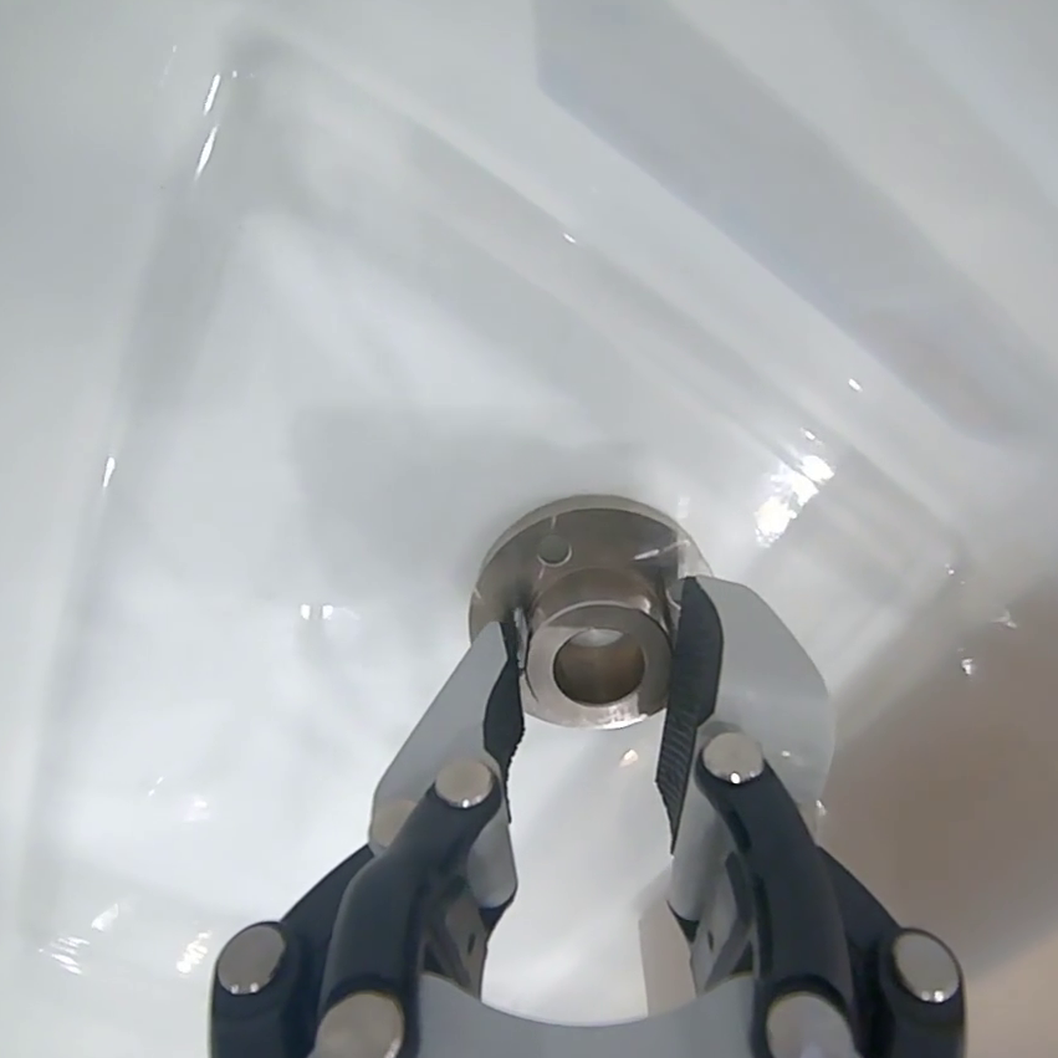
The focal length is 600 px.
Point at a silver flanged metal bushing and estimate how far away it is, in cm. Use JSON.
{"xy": [588, 572], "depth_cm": 12.2}
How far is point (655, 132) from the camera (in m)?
0.10
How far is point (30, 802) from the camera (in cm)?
17.3
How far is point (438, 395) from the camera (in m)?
0.12
